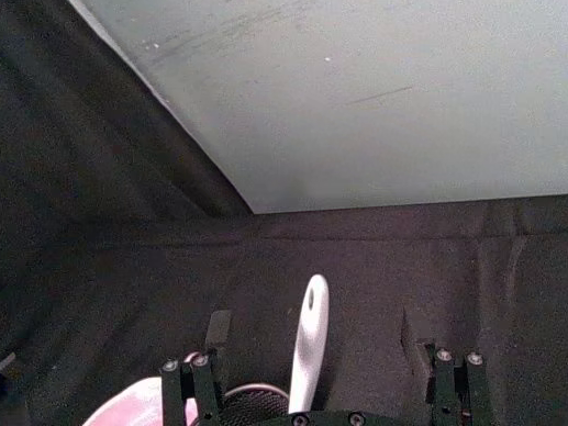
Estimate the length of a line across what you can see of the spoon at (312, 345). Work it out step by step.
Actual span ≈ 1.3 cm
Endpoints: (294, 342), (324, 347)
Span in pixels = √((324 - 294)² + (347 - 342)²) = 30 px
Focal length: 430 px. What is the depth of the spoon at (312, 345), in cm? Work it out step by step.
Distance = focal length × actual span / span in pixels = 430 × 1.3 / 30 = 18.6 cm
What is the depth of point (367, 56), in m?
0.68
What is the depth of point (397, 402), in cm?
29.7
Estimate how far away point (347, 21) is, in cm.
65.1
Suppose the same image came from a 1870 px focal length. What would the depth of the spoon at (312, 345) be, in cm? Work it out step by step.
Distance = focal length × actual span / span in pixels = 1870 × 1.3 / 30 = 81.0 cm
